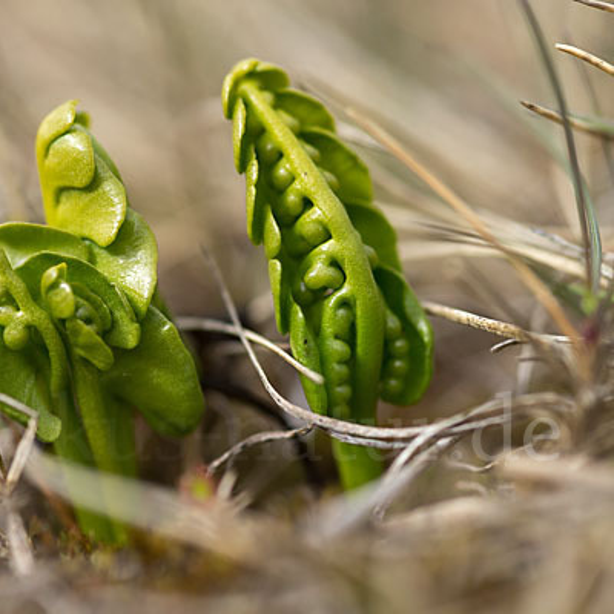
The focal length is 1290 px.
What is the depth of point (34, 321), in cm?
10.2
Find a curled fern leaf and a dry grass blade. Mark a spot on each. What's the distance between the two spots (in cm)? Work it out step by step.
Curled fern leaf: pixel (327, 257), depth ~ 10.2 cm
Dry grass blade: pixel (364, 430), depth ~ 10.3 cm
Difference in the image plane ~ 1.4 cm
Depth difference = 10.3 - 10.2 = 0.1 cm
Total distance = sqrt(difference in the image plane**2 + depth difference**2) = sqrt(1.4**2 + 0.1**2) = 1.4 cm
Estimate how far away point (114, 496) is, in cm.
10.5
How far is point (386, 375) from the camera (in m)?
0.109
